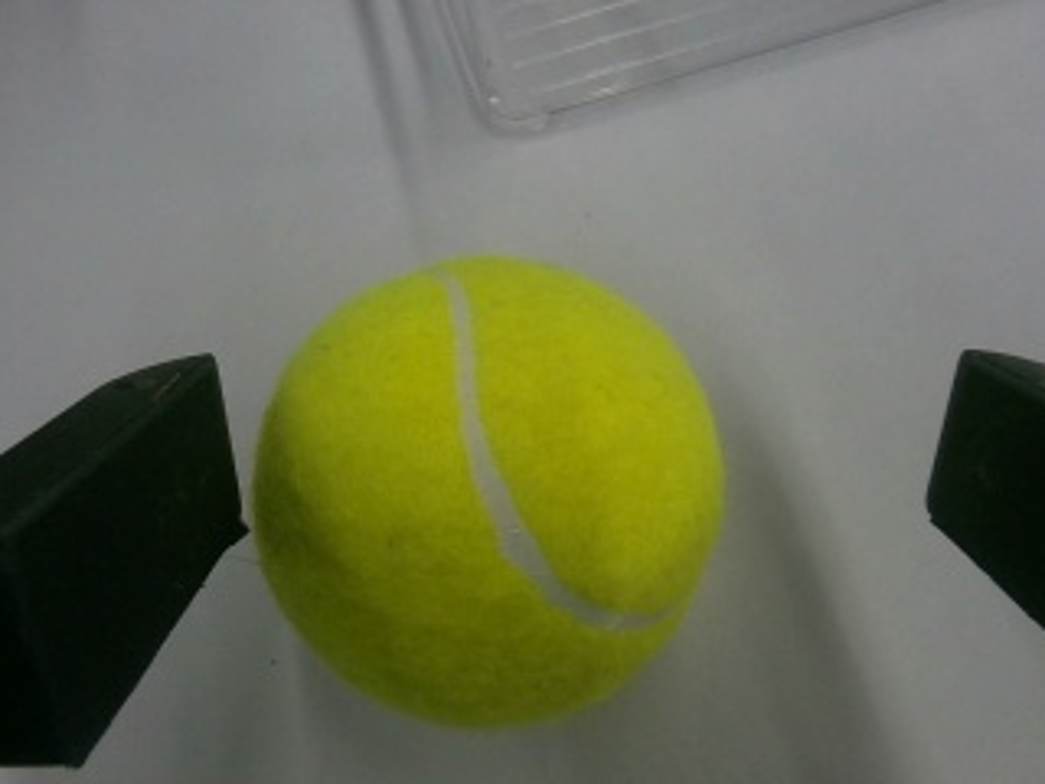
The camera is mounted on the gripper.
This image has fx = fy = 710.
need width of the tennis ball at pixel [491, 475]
5.7 centimetres.

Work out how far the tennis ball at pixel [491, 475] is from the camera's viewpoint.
7.8 centimetres.

